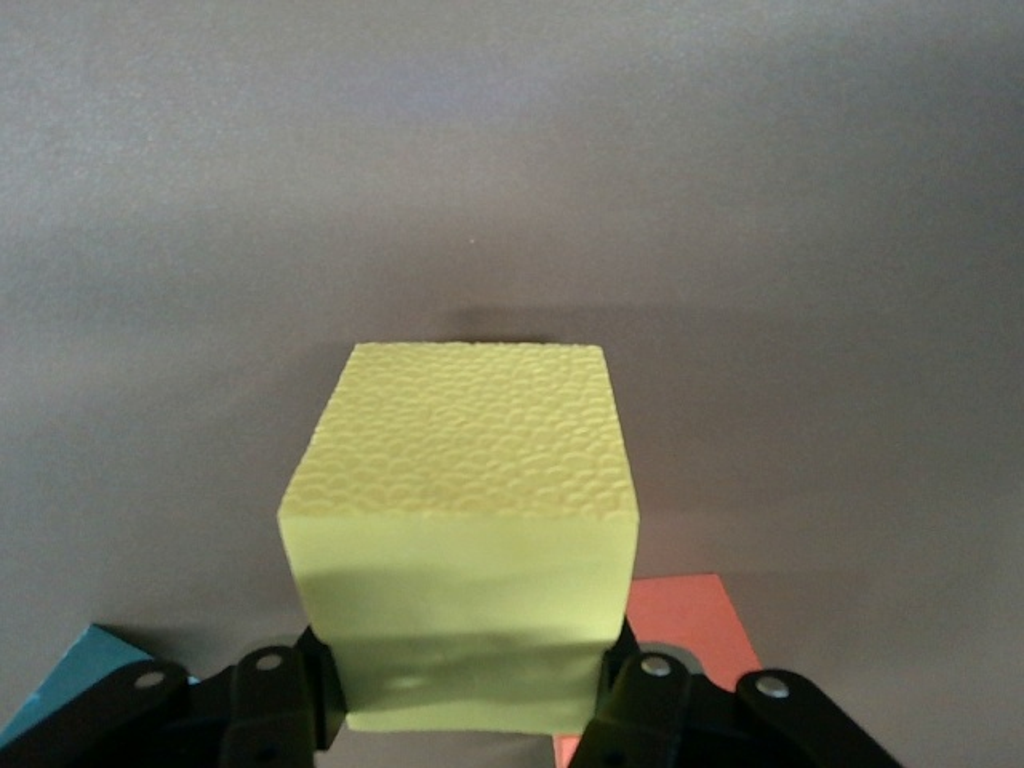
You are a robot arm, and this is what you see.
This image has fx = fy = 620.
Before I do anything, I need to know how wide the yellow block at (460, 519) is. Give it in metres. Round it. 0.06 m
Distance between the orange block at (684, 612) and the yellow block at (460, 519) please
Give it in metres. Round it. 0.13 m
Estimate the camera's range to the yellow block at (460, 519). Give it in metres. Round it. 0.10 m
So how long's the yellow block at (460, 519), in metres? Round it. 0.08 m
What's the distance from my viewpoint to the orange block at (684, 612), in metres? Round it. 0.20 m
